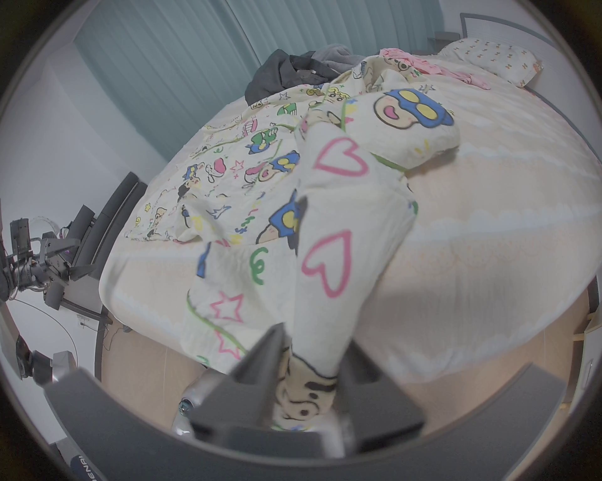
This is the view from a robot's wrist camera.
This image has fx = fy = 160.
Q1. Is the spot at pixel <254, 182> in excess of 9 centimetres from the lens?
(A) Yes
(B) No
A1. (A) Yes

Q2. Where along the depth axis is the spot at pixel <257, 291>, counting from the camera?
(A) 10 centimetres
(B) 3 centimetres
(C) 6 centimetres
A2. (A) 10 centimetres

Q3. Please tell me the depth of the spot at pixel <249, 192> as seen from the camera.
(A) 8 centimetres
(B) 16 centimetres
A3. (B) 16 centimetres

